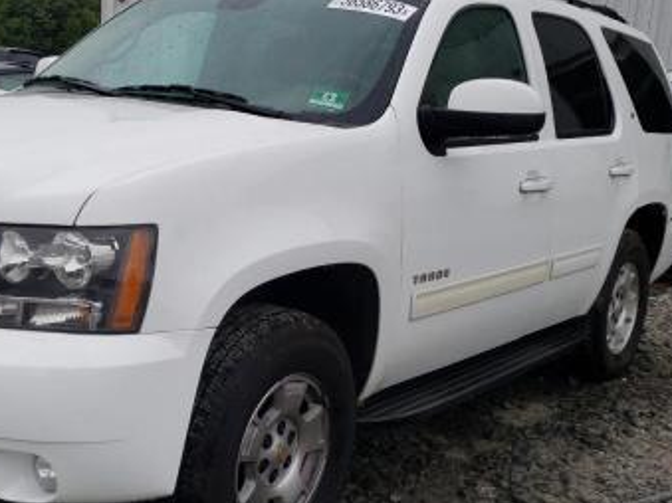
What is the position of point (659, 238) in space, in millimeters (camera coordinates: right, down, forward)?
(1672, -60, 5453)

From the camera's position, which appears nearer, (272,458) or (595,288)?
(272,458)

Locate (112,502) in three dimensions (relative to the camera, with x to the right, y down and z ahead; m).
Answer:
(-0.54, 0.60, 2.33)

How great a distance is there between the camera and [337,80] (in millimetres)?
3310

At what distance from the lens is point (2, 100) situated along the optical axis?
132 inches

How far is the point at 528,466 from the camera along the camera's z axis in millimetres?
4159

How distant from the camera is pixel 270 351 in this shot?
2.63 m

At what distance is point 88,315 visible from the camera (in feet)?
7.48

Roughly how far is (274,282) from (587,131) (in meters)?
2.14

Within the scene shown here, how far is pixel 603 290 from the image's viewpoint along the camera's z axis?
490 cm

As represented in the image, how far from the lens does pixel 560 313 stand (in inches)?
177

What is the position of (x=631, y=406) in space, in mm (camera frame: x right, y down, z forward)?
(1438, 768, 5057)

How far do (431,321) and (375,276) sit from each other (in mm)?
430

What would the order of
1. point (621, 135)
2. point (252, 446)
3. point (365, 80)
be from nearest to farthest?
point (252, 446) → point (365, 80) → point (621, 135)

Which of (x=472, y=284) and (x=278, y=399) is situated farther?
(x=472, y=284)

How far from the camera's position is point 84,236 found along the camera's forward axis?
2275 millimetres

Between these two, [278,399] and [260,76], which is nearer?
[278,399]

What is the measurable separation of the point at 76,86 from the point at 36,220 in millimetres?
1589

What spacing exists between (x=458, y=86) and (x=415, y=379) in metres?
1.04

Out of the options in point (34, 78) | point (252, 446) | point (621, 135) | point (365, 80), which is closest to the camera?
point (252, 446)

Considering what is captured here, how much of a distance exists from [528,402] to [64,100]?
9.08 ft

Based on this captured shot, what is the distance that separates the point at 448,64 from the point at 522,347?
134cm

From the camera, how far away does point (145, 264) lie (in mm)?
2315
